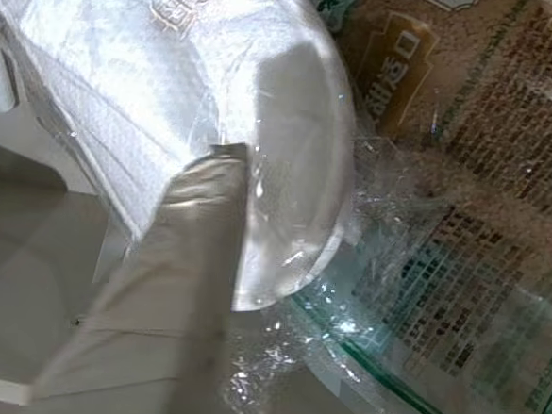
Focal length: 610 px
[request] Where in the image can you see a brown-and-green packet?
[reply] (x=502, y=97)
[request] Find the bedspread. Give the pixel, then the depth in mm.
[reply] bedspread not visible
